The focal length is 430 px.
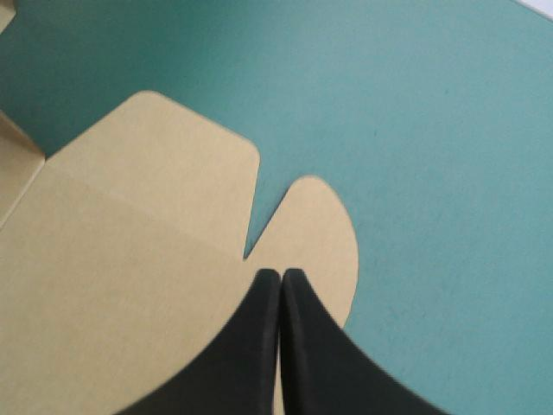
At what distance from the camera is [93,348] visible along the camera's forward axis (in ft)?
1.095

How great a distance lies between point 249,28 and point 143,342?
11.56 inches

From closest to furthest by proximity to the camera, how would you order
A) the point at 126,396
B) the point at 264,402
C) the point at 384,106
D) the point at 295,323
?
the point at 264,402
the point at 295,323
the point at 126,396
the point at 384,106

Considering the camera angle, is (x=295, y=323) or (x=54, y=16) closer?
(x=295, y=323)

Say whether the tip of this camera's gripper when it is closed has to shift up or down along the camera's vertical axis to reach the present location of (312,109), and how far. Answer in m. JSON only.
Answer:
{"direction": "up", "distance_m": 0.105}

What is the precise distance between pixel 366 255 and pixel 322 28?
0.221 metres

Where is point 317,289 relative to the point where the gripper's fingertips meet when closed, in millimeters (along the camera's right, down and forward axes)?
(34, 55, 243)

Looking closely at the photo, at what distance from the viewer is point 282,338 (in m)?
0.100

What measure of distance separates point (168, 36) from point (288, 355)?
0.365 metres

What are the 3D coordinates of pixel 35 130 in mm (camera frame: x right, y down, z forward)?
(-202, -48, 362)

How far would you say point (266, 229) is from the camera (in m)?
0.370

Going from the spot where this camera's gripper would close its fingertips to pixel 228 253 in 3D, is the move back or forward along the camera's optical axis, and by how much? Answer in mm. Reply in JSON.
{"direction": "forward", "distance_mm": 240}

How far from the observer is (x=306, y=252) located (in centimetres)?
37.0

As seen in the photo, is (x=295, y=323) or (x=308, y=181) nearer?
(x=295, y=323)

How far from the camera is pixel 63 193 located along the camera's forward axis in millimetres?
354

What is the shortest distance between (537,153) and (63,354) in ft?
1.486

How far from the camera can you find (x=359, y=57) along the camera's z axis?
0.416m

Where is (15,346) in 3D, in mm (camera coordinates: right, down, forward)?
(-197, 121, 327)

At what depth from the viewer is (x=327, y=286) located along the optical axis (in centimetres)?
36.6

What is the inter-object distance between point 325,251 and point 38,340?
9.33 inches

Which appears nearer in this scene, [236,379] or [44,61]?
[236,379]

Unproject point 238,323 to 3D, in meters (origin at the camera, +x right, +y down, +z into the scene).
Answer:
(-0.008, 0.028, 0.088)

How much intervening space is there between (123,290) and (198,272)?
2.34 inches

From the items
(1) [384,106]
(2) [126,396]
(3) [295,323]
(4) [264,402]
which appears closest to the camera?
(4) [264,402]

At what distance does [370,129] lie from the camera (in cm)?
40.1

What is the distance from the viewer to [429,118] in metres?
0.411

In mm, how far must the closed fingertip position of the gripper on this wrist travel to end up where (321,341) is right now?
41
